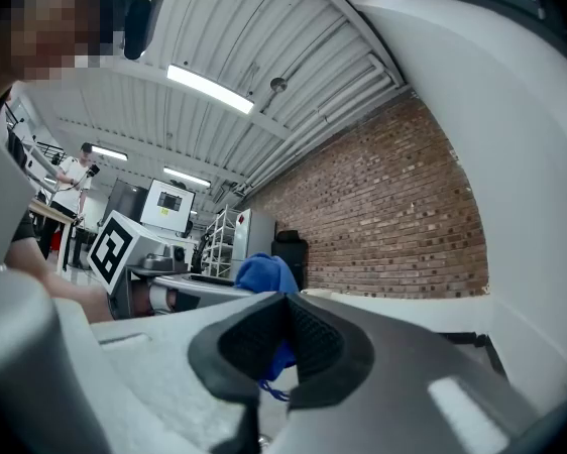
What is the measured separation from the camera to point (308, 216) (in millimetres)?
2196

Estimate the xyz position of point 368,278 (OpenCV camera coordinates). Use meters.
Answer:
(0.816, 0.511, 1.323)

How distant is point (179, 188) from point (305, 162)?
2001mm

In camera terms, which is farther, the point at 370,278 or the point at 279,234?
the point at 279,234

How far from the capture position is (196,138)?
2.59 m

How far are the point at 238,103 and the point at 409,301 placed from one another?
8.854 feet

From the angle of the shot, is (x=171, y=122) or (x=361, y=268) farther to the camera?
(x=171, y=122)

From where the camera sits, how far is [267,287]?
0.15m

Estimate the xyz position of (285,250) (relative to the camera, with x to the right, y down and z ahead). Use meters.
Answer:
(0.020, 0.328, 2.092)

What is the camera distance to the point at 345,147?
182.0 cm

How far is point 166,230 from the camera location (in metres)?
1.15

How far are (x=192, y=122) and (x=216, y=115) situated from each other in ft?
1.77

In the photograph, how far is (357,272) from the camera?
143.3 cm

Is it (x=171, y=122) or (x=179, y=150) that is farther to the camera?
(x=179, y=150)

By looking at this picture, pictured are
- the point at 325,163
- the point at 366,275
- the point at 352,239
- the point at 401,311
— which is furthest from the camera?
the point at 325,163

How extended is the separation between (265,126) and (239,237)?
74.10 inches

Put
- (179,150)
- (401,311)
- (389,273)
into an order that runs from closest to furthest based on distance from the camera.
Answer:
(401,311) → (389,273) → (179,150)

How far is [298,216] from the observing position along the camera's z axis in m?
2.37

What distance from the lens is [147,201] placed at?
104.3 centimetres

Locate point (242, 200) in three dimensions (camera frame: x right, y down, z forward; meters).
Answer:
(-1.253, -0.810, 4.527)

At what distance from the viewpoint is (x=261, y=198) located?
3611 millimetres

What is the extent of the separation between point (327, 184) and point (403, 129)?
1148 mm

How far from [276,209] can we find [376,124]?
2.15m
